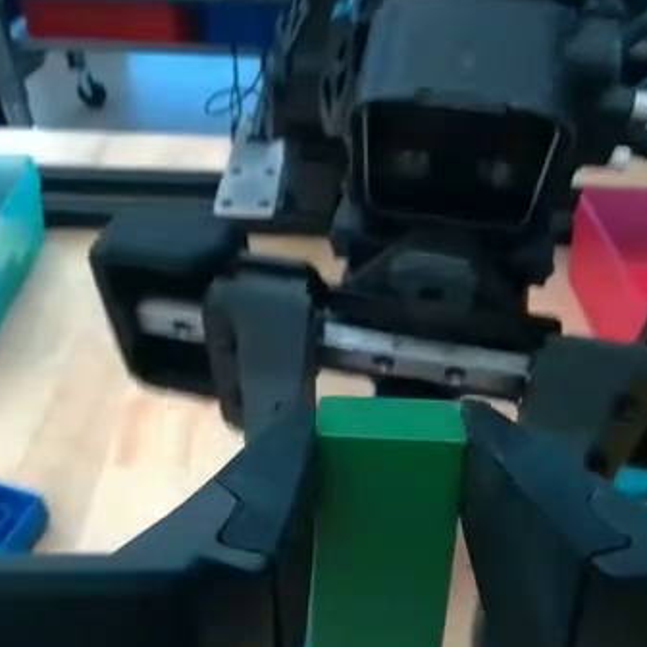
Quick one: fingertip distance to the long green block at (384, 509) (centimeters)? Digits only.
1.4
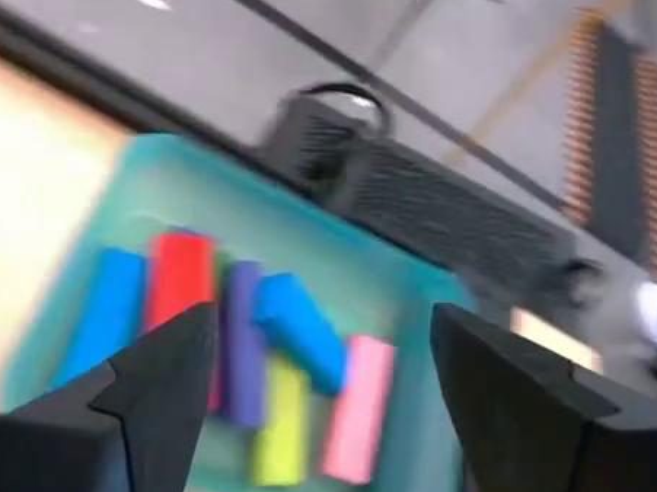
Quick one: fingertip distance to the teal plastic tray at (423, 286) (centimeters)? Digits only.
16.2
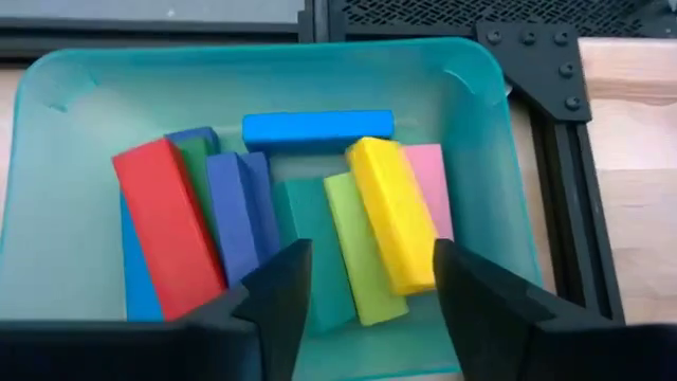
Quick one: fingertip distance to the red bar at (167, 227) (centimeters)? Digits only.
8.6
